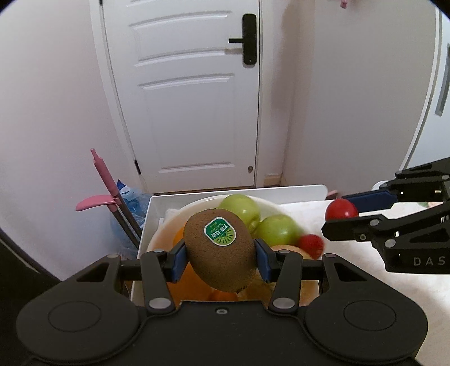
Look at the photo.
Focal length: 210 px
Comparing how far the white panelled door located at (194, 93) and the round white bowl located at (180, 215) are from the camera, the nearer is the round white bowl.
To grasp the green oval sticker located at (220, 231), the gripper must open about 0.02 meters.
In the real scene, the white counter located at (347, 263) and the white panelled door located at (194, 93) are separated by 1.08 meters, point to point.
Comparing the fuzzy brown kiwi located at (220, 249) and the white counter located at (347, 263), the more distant object is the fuzzy brown kiwi.
Straight-line distance, the black lever lock located at (249, 39) to the fuzzy brown kiwi located at (220, 249): 1.02 meters.
The black lever lock located at (249, 39) has a depth from the camera of 0.78 meters.
